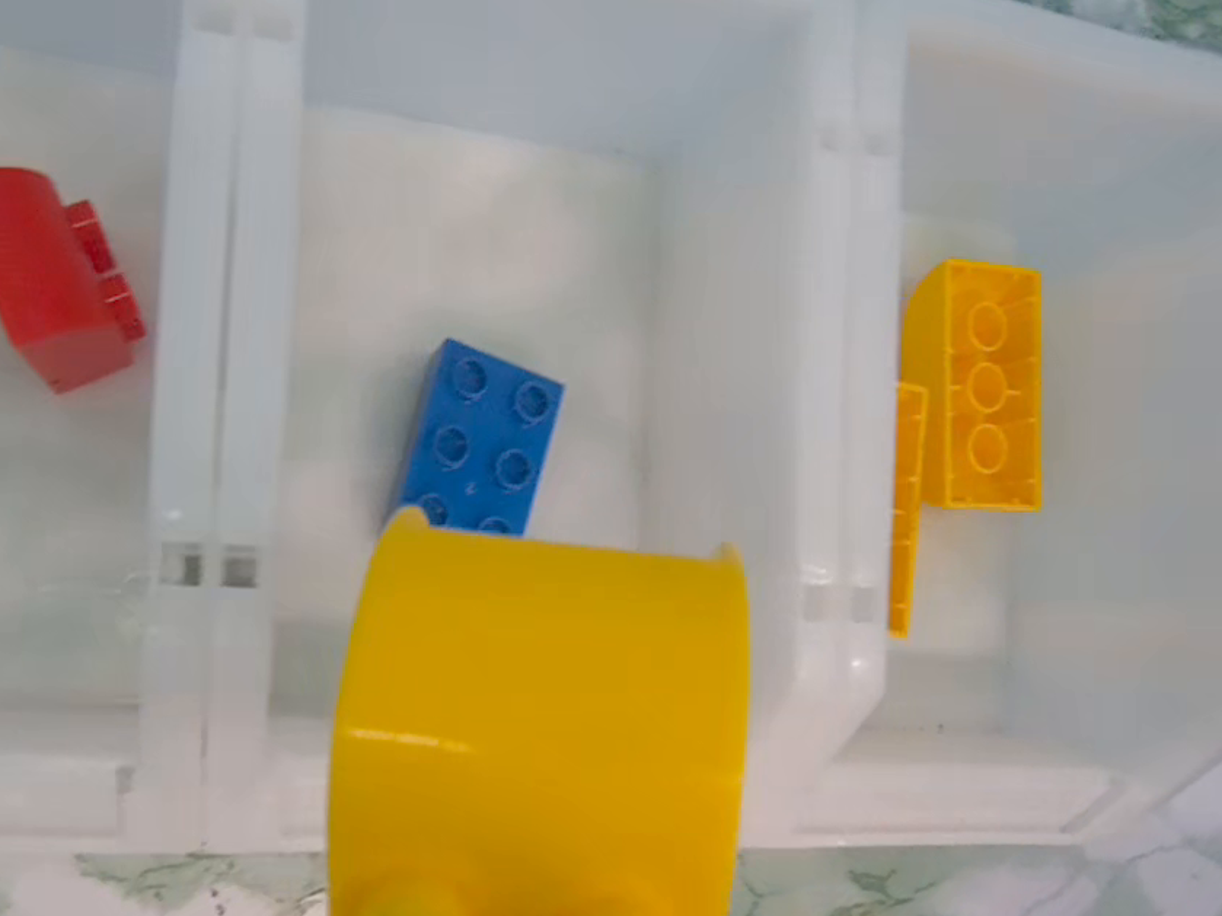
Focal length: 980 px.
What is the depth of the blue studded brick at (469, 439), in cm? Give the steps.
True size ≈ 3.2 cm
Edge pixels: (417, 425), (546, 460)
Size in the image = √((546 − 417)² + (460 − 425)²) = 134 px
Distance from the camera = focal length × true size / size in the image = 980 × 3.2 / 134 = 23.4 cm
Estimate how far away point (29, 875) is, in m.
0.229
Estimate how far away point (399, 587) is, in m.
0.081
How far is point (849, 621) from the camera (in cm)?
19.5
